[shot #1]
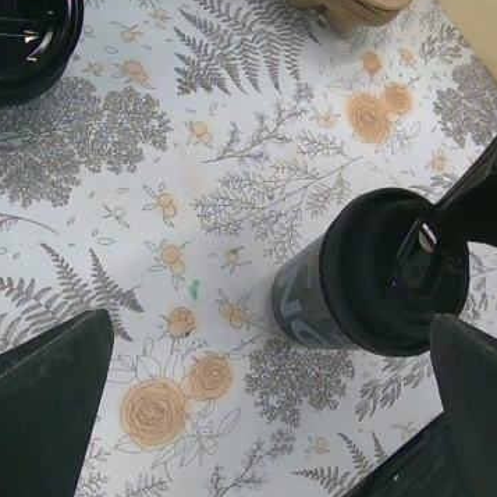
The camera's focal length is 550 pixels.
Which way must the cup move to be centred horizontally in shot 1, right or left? left
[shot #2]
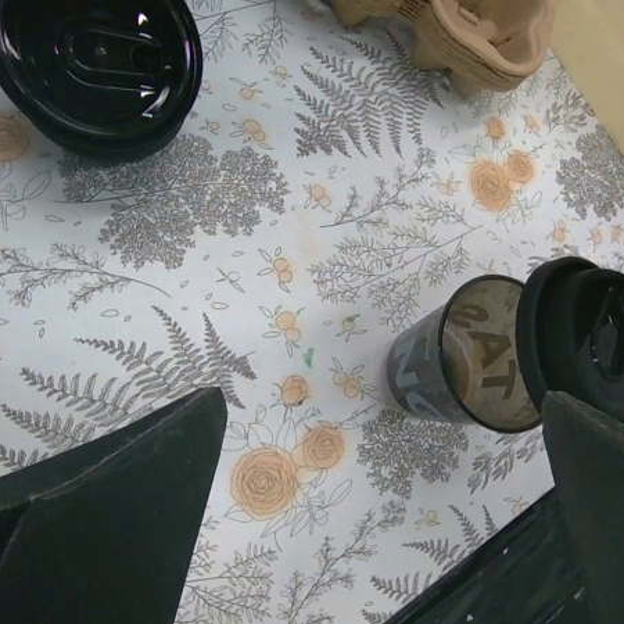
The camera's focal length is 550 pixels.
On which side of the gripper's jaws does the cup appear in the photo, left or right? right
